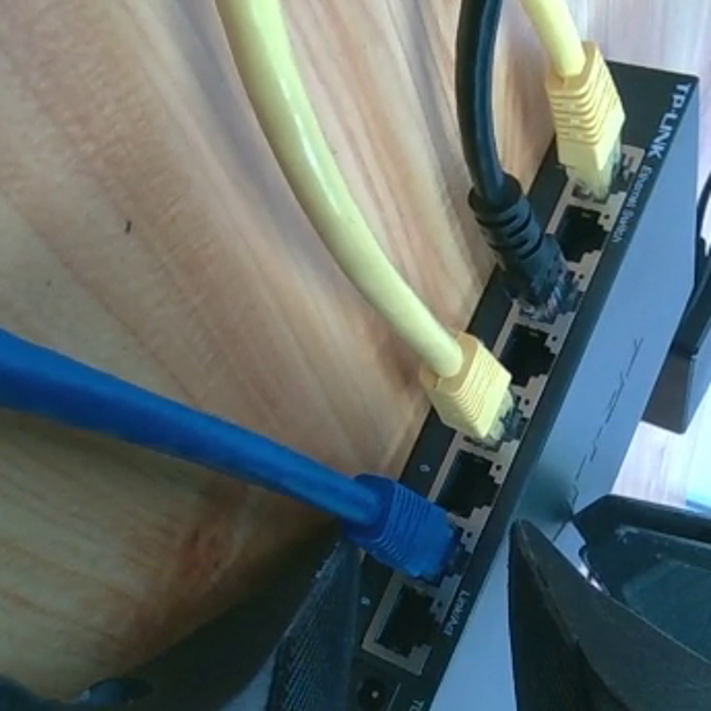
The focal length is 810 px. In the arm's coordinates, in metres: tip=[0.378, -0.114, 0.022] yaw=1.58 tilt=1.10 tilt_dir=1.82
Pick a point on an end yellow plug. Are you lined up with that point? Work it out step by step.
End yellow plug: at (588, 110)
Where the gripper would land, going straight down: (429, 546)
Gap right in the image ~ 0.056 m
Gap up in the image ~ 0.064 m
Image right, in the arm's axes = (cos(yaw), sin(yaw)) = (cos(1.58), sin(1.58)) = (-0.009, 1.000)
Image up, in the arm's axes = (-sin(yaw), cos(yaw)) = (-1.000, -0.009)
Move = gap right * image right + gap up * image up = 0.056 * (-0.009, 1.000) + 0.064 * (-1.000, -0.009) = (-0.065, 0.055) m
Goal = tip + move = (0.378, -0.114) + (-0.065, 0.055) = (0.313, -0.059) m
Length of the move = sqrt((-0.065)**2 + 0.055**2) = 0.085 m
Lined up (within 0.02 m)? 0.085 >= 0.02, so no
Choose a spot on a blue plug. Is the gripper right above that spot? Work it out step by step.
Blue plug: at (406, 530)
Where the gripper would land, going straight down: (429, 546)
Gap right in the image ~ -0.010 m
Gap up in the image ~ 0.012 m
Image right, in the arm's axes = (cos(yaw), sin(yaw)) = (cos(1.58), sin(1.58)) = (-0.009, 1.000)
Image up, in the arm's axes = (-sin(yaw), cos(yaw)) = (-1.000, -0.009)
Move = gap right * image right + gap up * image up = -0.010 * (-0.009, 1.000) + 0.012 * (-1.000, -0.009) = (-0.012, -0.010) m
Goal = tip + move = (0.378, -0.114) + (-0.012, -0.010) = (0.366, -0.124) m
Length of the move = sqrt((-0.012)**2 + (-0.010)**2) = 0.016 m
Lined up (within 0.02 m)? 0.016 < 0.02, so yes
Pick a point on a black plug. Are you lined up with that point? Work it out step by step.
Black plug: at (515, 244)
Where the gripper would land, going straight down: (429, 546)
Gap right in the image ~ 0.031 m
Gap up in the image ~ 0.047 m
Image right, in the arm's axes = (cos(yaw), sin(yaw)) = (cos(1.58), sin(1.58)) = (-0.009, 1.000)
Image up, in the arm's axes = (-sin(yaw), cos(yaw)) = (-1.000, -0.009)
Move = gap right * image right + gap up * image up = 0.031 * (-0.009, 1.000) + 0.047 * (-1.000, -0.009) = (-0.047, 0.031) m
Goal = tip + move = (0.378, -0.114) + (-0.047, 0.031) = (0.331, -0.083) m
Length of the move = sqrt((-0.047)**2 + 0.031**2) = 0.056 m
Lined up (within 0.02 m)? 0.056 >= 0.02, so no
